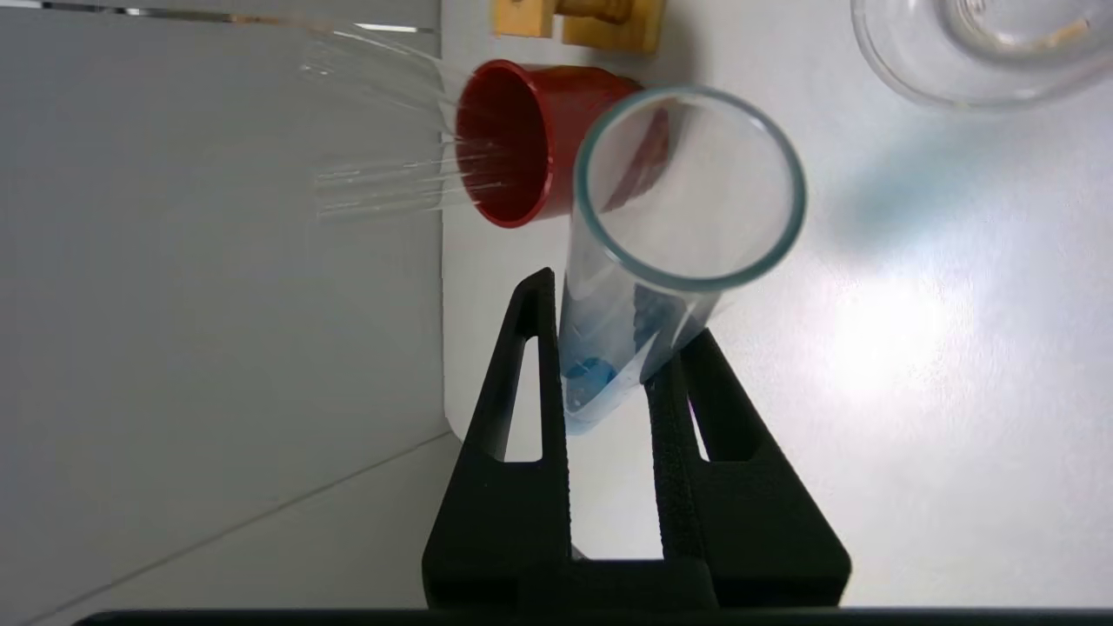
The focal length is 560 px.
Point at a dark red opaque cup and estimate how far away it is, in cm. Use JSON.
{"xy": [519, 185], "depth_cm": 31.2}
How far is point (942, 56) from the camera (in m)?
0.211
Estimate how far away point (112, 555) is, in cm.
43.1
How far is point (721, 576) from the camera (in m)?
0.067
